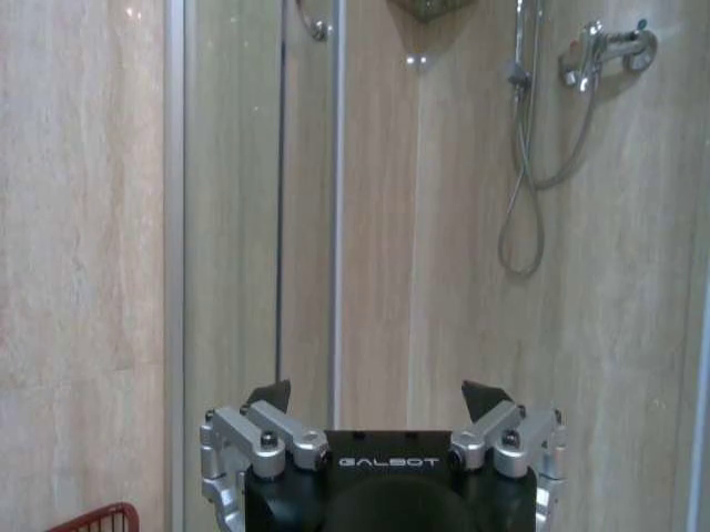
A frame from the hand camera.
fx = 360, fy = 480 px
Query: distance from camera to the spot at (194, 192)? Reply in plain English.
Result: Roughly 730 millimetres.
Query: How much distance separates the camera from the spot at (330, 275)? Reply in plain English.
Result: The camera is 479 millimetres from the spot at (330, 275).
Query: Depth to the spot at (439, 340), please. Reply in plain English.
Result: The camera is 1247 millimetres from the spot at (439, 340).
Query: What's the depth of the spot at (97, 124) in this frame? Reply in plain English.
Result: Its depth is about 647 millimetres.
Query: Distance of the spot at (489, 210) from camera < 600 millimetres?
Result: nope
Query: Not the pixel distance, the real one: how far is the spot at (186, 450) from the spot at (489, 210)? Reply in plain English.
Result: Around 946 millimetres.
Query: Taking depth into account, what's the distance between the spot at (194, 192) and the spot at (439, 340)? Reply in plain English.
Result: Estimated: 851 millimetres.
